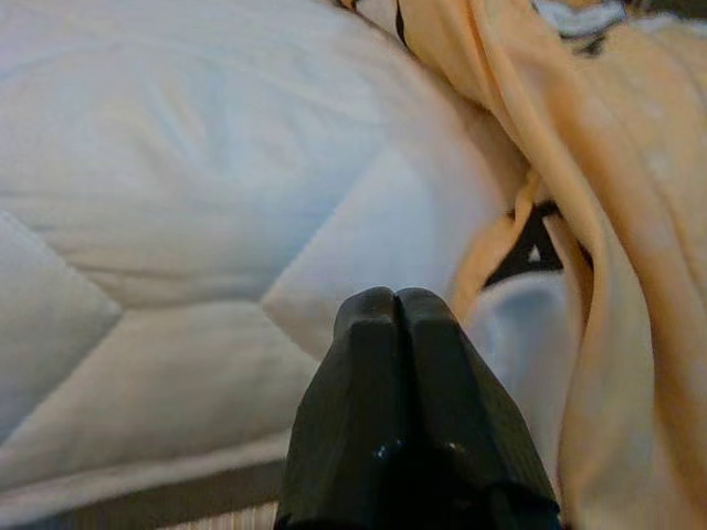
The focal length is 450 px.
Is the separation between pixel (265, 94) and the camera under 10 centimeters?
No.
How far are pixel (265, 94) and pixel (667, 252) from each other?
Best guess: 16.8 centimeters.
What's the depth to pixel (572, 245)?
14.4 centimeters.
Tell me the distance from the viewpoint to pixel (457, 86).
Maybe 19.6 centimeters.
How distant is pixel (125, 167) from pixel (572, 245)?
About 15.1 centimeters apart.
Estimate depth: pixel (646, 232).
The depth is 14.9 centimeters.
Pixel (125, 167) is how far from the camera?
Looks like 15.1 centimeters.
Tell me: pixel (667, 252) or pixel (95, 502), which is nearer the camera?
Should be pixel (95, 502).
